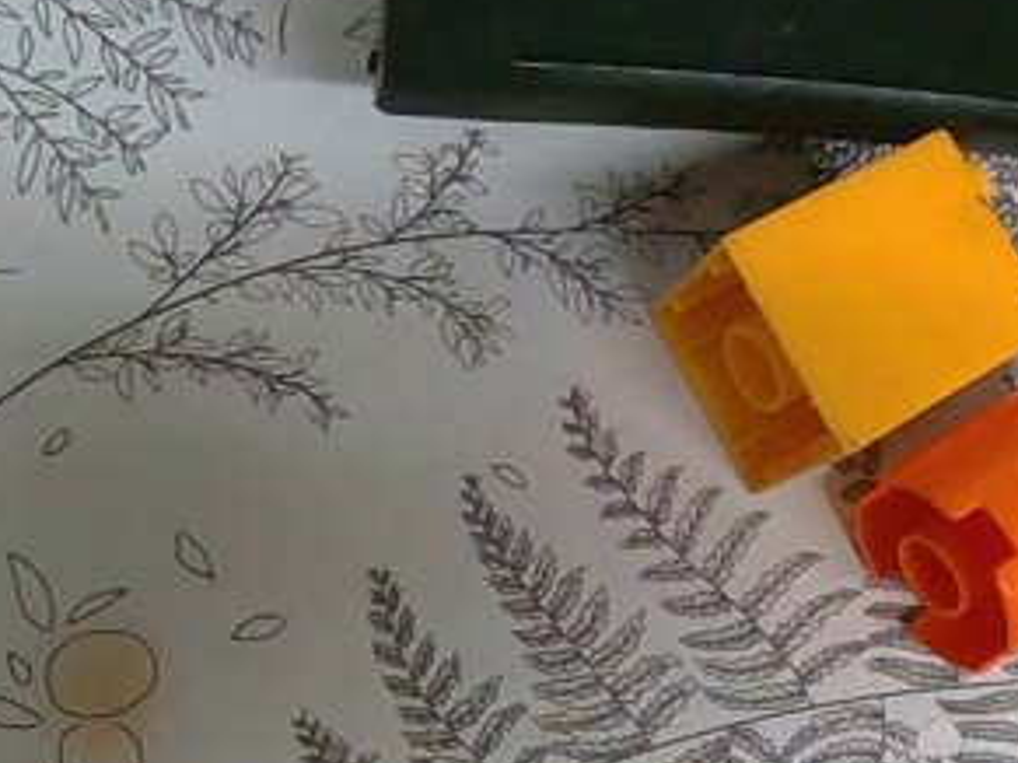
Is the yellow lego at pixel 865,302 more than 0.014 m wide from edge to edge?
A) Yes B) No
=> A)
Toward which side of the image, left or right, must the yellow lego at pixel 865,302 move to be horizontally centred?
A) right B) left
=> B)
